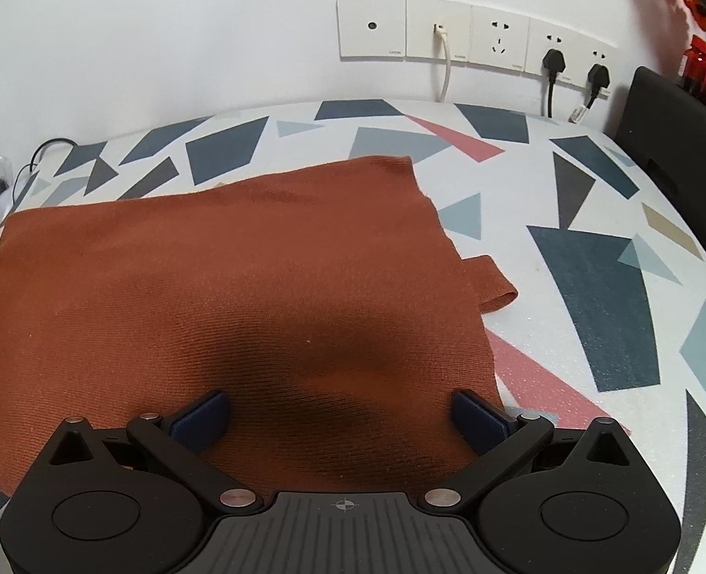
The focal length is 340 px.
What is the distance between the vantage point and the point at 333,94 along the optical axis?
0.447m

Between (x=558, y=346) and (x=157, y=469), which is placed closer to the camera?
(x=157, y=469)

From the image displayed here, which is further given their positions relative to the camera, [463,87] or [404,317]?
[463,87]

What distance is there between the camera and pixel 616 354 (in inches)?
6.80

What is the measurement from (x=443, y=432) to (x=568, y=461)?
2.39 inches

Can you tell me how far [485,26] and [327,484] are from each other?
52.0 centimetres

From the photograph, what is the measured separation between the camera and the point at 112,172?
359mm

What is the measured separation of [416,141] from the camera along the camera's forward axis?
0.346 metres

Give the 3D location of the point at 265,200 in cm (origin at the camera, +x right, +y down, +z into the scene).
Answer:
(-6.5, -6.6, 25.6)

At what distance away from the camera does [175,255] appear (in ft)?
0.590

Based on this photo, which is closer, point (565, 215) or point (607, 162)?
point (565, 215)

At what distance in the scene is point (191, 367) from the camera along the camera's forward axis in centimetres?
13.0

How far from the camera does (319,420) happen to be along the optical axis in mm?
119

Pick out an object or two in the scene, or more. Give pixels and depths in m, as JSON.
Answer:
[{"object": "desk", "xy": [590, 287], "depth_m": 0.209}]

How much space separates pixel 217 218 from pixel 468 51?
1.313 feet

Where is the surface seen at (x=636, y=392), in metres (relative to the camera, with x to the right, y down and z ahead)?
(0.174, 0.060, 0.155)

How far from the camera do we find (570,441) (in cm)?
7.4

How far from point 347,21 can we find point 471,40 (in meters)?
0.165
